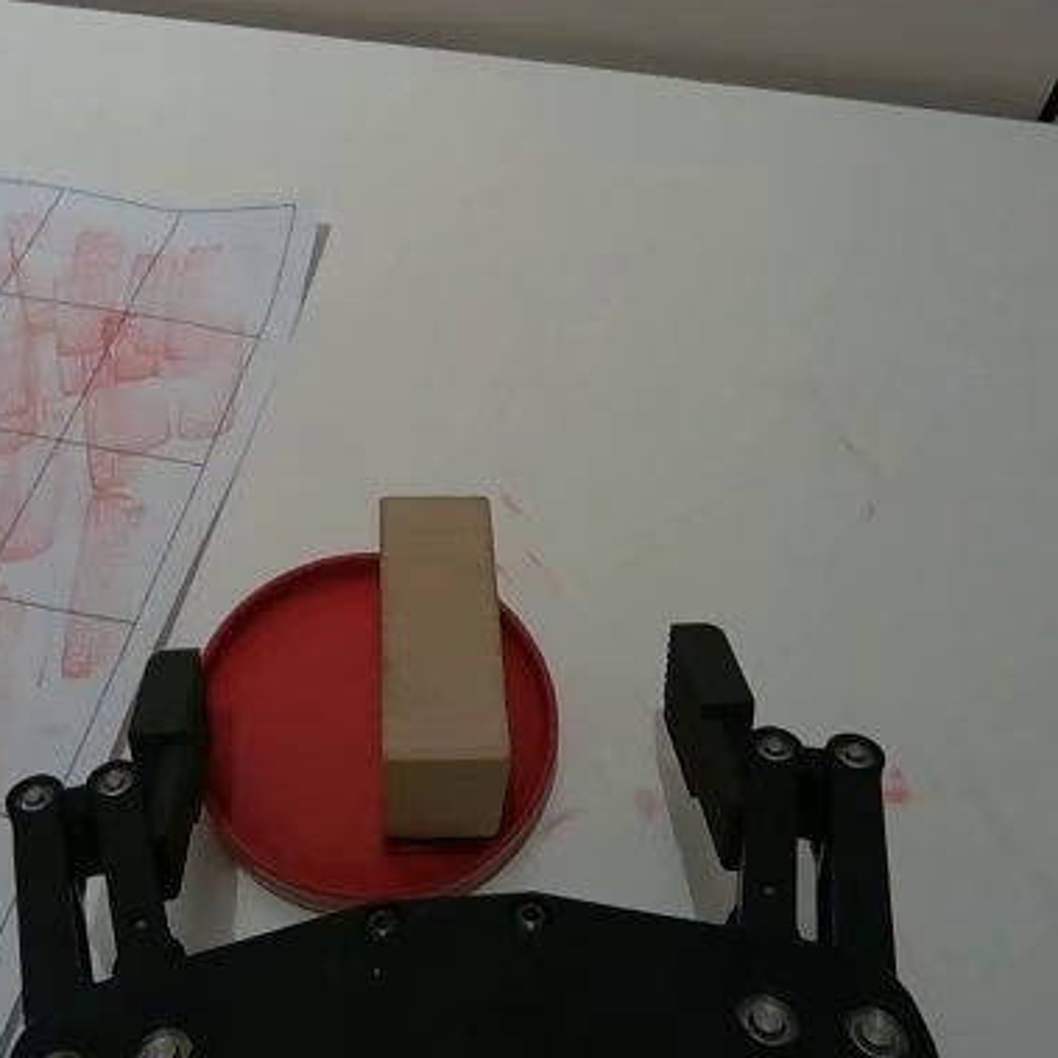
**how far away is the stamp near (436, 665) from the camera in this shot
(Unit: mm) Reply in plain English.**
The camera sees the stamp near (436, 665) at a depth of 152mm.

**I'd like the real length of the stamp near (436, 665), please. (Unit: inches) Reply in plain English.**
The actual length of the stamp near (436, 665) is close to 2.0in.

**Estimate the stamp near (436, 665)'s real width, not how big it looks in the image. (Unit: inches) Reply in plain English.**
For the stamp near (436, 665), the width is 0.6in.

